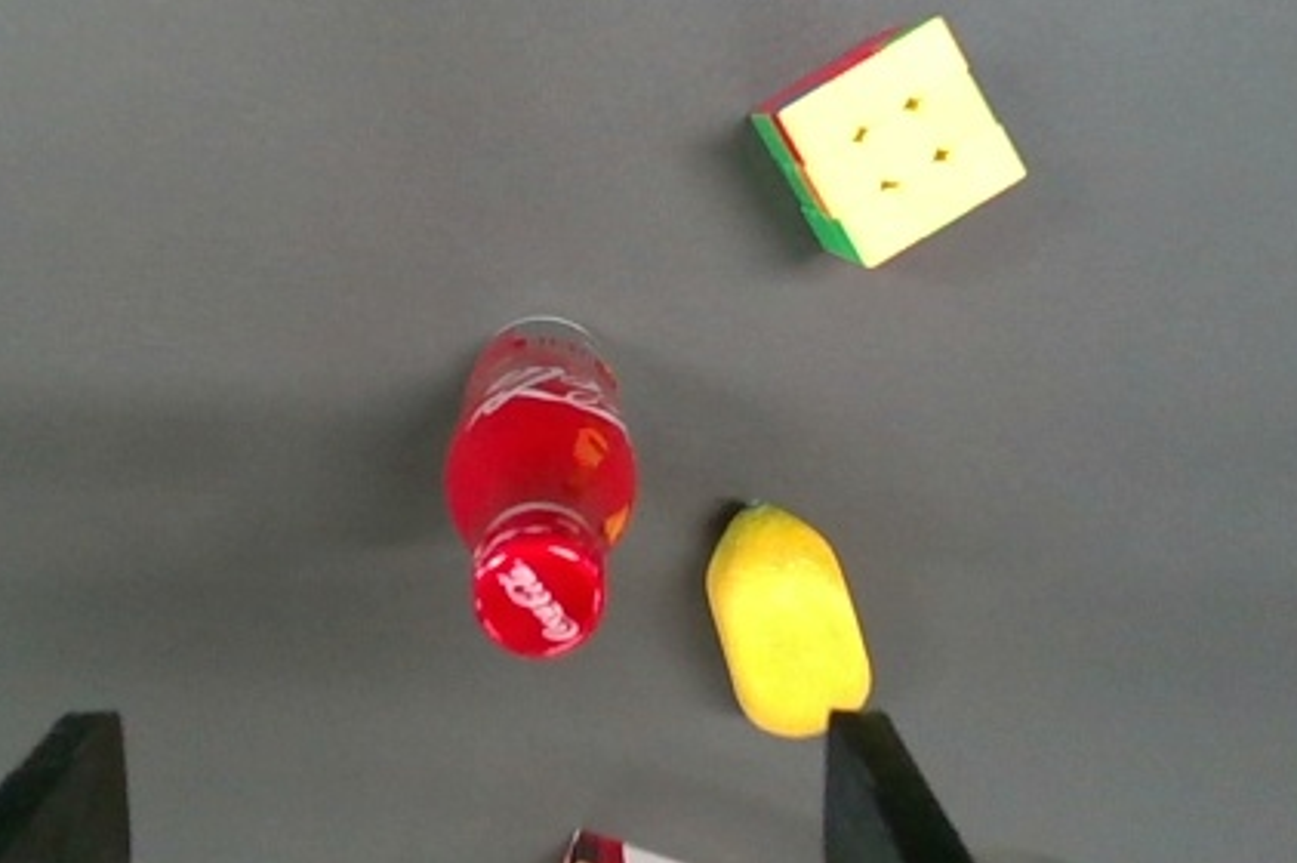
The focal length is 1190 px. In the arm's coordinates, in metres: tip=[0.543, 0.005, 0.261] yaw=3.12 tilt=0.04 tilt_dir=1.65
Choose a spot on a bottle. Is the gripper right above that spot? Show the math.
Bottle: pixel (540, 454)
Spot straight below the gripper: (500, 441)
Gap right in the picture ~ 0.010 m
Gap up in the picture ~ -0.003 m
Picture right, in the arm's axes = (cos(yaw), sin(yaw)) = (cos(3.12), sin(3.12)) = (-1.000, 0.022)
Picture up, in the arm's axes = (-sin(yaw), cos(yaw)) = (-0.022, -1.000)
Move = gap right * picture right + gap up * picture up = 0.010 * (-1.000, 0.022) + (-0.003) * (-0.022, -1.000) = (-0.010, 0.003) m
New position = tip + move = (0.543, 0.005) + (-0.010, 0.003) = (0.533, 0.008) m
Distance to move = sqrt((-0.010)**2 + 0.003**2) = 0.010 m
Lined up (within 0.02 m)? 0.010 < 0.02, so yes
